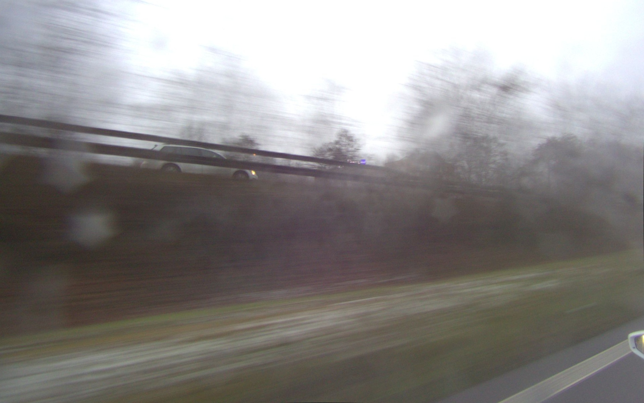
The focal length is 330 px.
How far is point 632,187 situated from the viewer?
57.4 ft

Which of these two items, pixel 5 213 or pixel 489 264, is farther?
pixel 489 264

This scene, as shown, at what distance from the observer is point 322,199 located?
10.3 metres

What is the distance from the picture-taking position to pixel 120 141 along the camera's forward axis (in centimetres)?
644

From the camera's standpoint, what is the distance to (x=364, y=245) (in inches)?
390

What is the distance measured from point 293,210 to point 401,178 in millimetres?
4003

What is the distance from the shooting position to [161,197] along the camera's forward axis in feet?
26.4

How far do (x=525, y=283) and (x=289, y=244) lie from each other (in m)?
5.49

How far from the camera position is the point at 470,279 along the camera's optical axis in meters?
7.16

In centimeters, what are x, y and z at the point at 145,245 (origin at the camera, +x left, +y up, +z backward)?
(399, -90, -734)

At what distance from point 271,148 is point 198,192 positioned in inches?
92.5

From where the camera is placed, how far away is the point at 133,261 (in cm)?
677

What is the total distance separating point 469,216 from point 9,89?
1351 centimetres

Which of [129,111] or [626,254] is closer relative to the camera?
[129,111]

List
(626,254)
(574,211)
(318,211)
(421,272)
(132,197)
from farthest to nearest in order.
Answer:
(574,211)
(626,254)
(318,211)
(421,272)
(132,197)

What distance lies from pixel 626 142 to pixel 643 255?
9.48m

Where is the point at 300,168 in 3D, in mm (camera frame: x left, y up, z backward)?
(738, 1047, -10170)

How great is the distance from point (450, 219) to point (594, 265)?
14.6ft

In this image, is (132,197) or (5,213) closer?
(5,213)

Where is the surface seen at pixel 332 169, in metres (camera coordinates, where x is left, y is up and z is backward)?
(-0.25, 1.04, -10.51)

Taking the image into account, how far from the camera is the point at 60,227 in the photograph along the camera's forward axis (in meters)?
6.89

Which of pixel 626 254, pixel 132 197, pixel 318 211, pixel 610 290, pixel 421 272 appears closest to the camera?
pixel 610 290

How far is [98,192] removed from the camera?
21.5 ft
